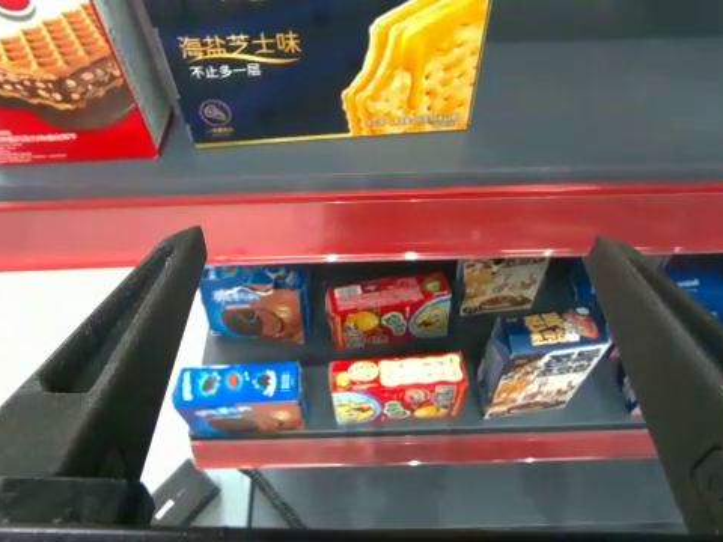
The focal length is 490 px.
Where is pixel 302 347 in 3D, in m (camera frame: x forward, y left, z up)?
(0.628, 0.074, -0.096)

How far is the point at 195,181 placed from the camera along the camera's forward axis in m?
0.258

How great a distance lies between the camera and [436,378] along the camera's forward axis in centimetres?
51.3

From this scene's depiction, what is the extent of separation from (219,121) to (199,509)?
2.804 feet

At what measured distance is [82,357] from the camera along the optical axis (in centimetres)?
8.4

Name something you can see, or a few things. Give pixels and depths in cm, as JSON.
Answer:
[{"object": "red wafer box", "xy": [41, 76], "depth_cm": 22.1}, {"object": "dark blue cracker box", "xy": [327, 68], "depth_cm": 24.2}]

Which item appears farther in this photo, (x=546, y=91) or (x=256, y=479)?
(x=256, y=479)

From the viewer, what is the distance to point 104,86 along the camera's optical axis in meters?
0.229

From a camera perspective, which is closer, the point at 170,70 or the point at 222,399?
the point at 170,70

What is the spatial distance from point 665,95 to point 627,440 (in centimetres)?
41.5

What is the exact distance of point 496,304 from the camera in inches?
25.01

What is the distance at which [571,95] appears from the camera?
0.299 m

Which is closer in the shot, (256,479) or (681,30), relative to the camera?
(681,30)

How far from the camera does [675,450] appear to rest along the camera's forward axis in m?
0.092

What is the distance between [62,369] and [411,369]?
0.460m

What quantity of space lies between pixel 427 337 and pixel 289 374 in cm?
19.6

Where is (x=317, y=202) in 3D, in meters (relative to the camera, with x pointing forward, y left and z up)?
(0.257, 0.023, 0.036)

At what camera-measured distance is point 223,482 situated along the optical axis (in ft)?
3.074
